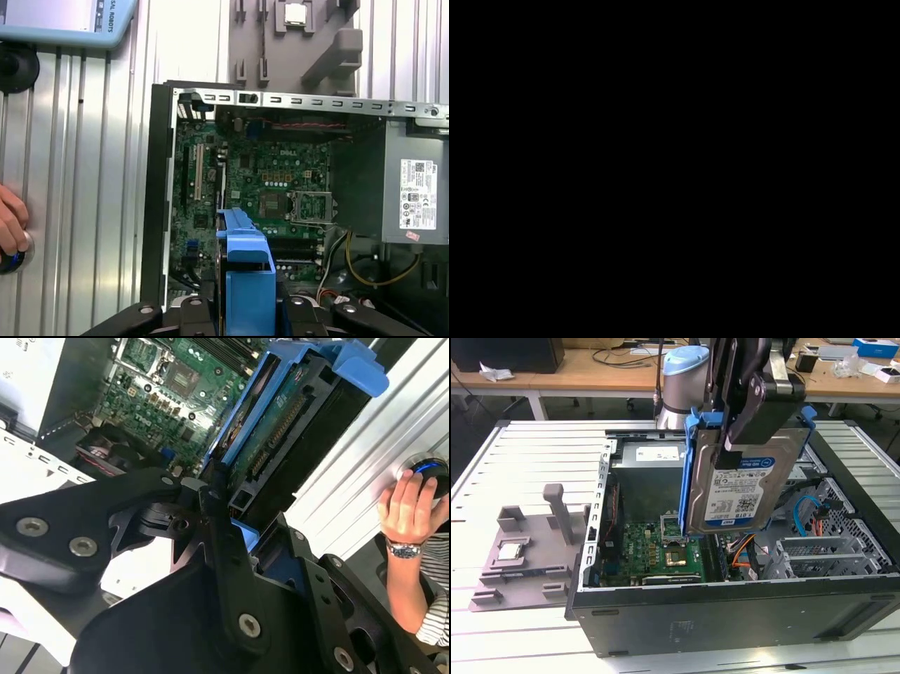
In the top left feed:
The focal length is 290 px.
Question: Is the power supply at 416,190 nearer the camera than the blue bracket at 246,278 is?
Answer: no

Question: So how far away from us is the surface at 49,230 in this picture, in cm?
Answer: I'd estimate 45.4 centimetres.

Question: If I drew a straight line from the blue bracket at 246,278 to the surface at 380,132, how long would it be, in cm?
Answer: They're about 28.4 centimetres apart.

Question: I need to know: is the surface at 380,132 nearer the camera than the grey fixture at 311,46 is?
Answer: yes

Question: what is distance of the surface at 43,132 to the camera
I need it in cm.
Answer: It's about 46.1 centimetres away.

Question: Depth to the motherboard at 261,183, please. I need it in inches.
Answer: Around 17.9 inches.

